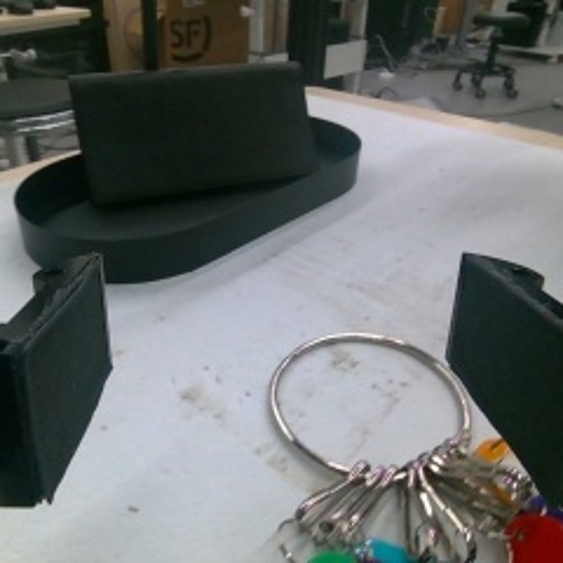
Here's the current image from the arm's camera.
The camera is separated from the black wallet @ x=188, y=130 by 39 cm.
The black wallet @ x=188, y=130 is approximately 10 cm in width.
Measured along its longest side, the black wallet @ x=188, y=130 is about 18 cm.
